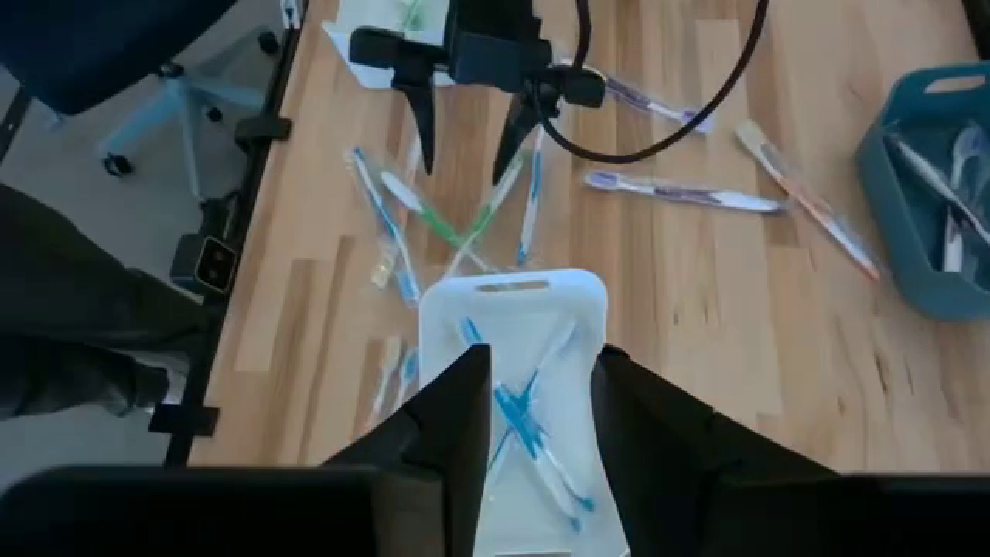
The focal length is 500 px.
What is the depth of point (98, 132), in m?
1.623
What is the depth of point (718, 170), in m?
0.479
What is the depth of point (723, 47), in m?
0.529
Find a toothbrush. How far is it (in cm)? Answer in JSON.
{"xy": [658, 187], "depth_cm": 47.5}
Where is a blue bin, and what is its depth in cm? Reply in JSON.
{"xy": [930, 115], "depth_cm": 45.0}
